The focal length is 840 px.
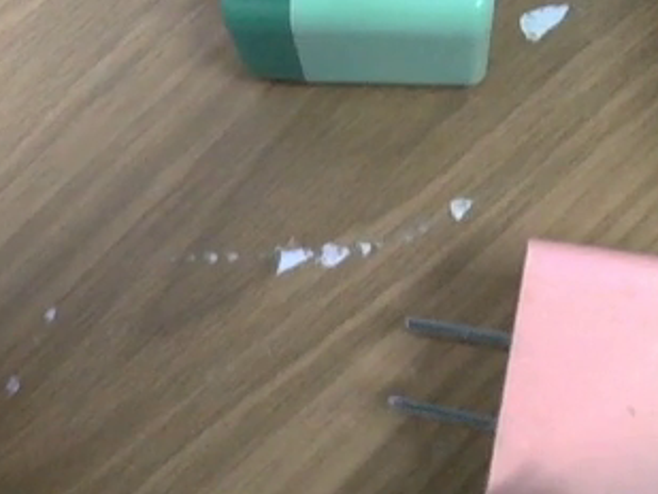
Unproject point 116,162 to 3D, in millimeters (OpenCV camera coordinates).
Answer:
(-43, -17, 164)

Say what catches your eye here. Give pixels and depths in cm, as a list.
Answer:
- wooden table [116, 184]: 16.2 cm

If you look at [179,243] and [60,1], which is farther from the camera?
[60,1]

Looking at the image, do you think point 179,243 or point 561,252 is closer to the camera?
point 561,252

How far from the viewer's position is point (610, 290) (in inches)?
4.60

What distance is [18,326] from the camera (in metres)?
0.155

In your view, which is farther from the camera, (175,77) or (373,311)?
(175,77)

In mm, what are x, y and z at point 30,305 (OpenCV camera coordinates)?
(-58, 11, 157)

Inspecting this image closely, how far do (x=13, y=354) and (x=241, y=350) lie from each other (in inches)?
1.78

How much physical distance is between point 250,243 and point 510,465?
2.52 inches

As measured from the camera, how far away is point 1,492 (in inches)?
5.73

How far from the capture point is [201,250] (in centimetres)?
15.5

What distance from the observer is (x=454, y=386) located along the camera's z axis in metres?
0.142

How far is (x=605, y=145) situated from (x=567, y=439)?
6.0 cm

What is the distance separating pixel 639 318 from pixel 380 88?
67 mm

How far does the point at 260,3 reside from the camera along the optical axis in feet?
0.460

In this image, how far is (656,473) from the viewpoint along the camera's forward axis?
10.9cm

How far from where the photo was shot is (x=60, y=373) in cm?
15.1
